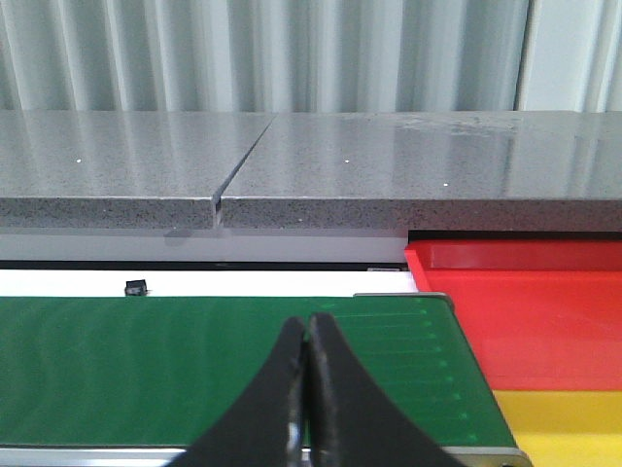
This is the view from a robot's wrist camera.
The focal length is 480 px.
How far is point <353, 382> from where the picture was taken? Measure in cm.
Roughly 8.3 centimeters.
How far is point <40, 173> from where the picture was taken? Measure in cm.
Roughly 63.6 centimeters.
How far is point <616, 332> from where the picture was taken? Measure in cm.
Roughly 44.7 centimeters.
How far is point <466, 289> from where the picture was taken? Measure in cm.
Roughly 52.7 centimeters.
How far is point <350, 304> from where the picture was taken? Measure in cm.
Roughly 37.5 centimeters.
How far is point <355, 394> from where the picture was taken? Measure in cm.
Roughly 7.9 centimeters.
